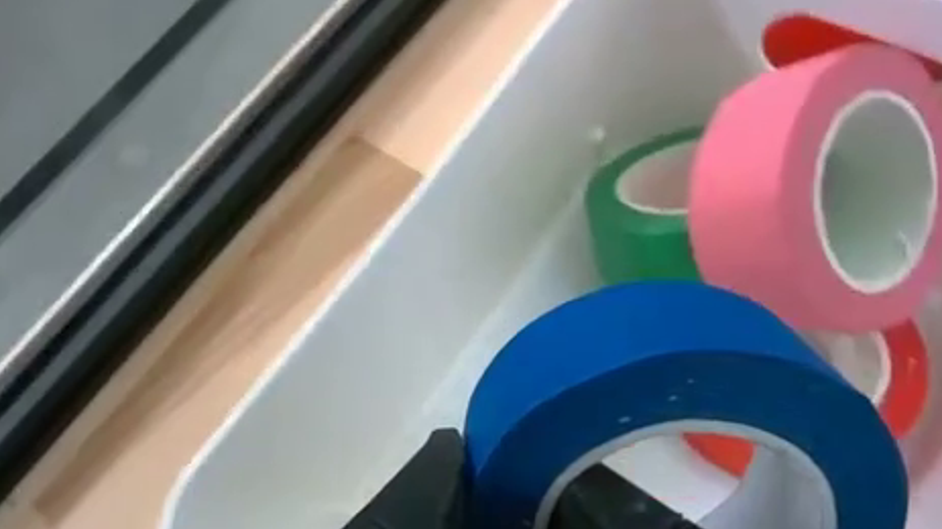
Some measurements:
For alignment with the blue tape at (x=678, y=454), the direction of travel is right.
The approach depth from the fingertips to the blue tape at (x=678, y=454) is about 91 mm.
